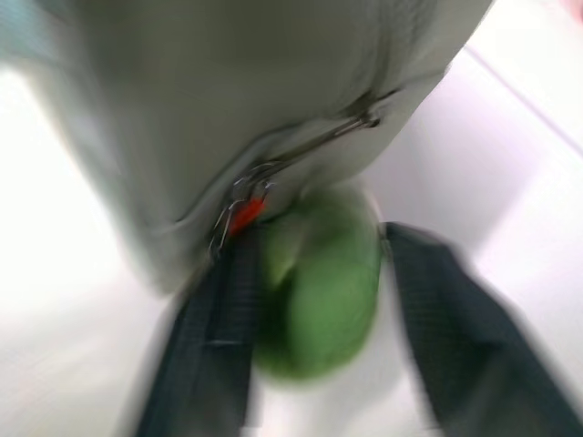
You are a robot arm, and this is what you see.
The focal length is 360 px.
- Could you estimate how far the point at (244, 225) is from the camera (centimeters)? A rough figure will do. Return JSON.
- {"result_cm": 8}
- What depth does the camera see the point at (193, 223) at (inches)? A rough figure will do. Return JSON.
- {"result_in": 3}
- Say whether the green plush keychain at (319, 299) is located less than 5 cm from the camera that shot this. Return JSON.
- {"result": false}
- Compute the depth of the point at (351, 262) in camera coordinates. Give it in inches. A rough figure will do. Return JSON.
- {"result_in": 3}
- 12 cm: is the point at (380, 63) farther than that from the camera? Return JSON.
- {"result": false}
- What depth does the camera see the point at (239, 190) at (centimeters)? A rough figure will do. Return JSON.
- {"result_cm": 8}
